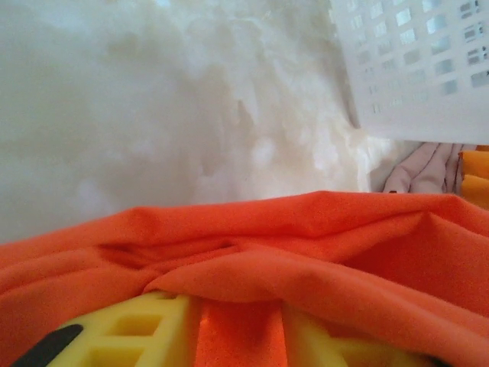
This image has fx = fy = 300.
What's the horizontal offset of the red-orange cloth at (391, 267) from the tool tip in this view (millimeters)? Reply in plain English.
Close to 55 millimetres to the right.
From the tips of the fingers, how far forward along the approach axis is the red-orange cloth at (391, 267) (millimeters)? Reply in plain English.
That'd be 16 millimetres.
